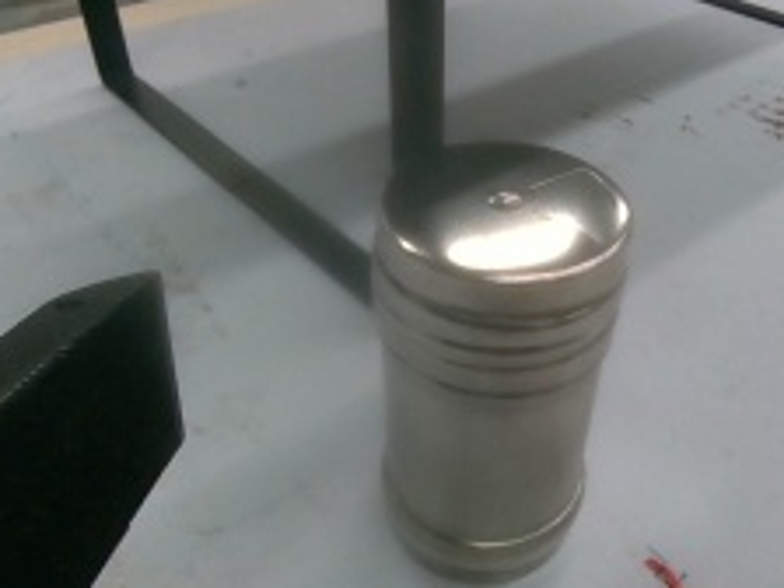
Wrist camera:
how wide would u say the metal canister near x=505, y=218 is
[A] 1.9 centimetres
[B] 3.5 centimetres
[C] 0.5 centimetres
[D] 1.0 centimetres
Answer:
B
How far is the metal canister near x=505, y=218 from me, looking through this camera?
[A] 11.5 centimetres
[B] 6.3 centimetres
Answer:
A
